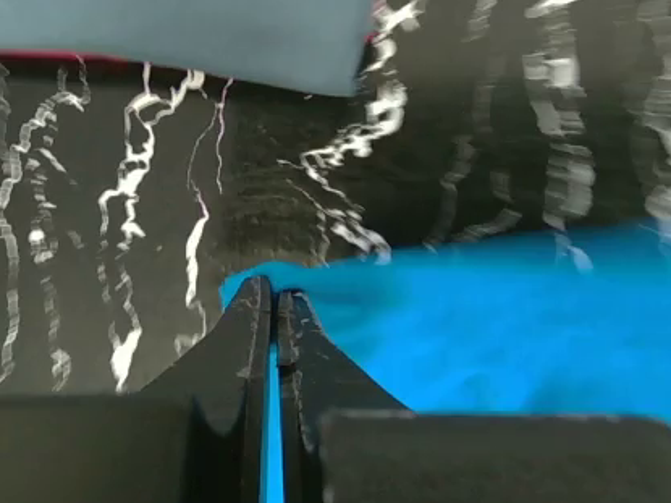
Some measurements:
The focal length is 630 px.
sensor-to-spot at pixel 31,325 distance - 346 millimetres
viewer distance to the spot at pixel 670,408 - 293 millimetres
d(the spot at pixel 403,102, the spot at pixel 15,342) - 254 millimetres
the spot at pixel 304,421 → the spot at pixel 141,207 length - 290 millimetres
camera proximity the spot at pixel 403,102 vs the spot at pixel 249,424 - The spot at pixel 249,424
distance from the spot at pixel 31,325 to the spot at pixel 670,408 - 325 millimetres
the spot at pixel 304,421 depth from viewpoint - 75 millimetres
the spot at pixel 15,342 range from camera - 346 millimetres
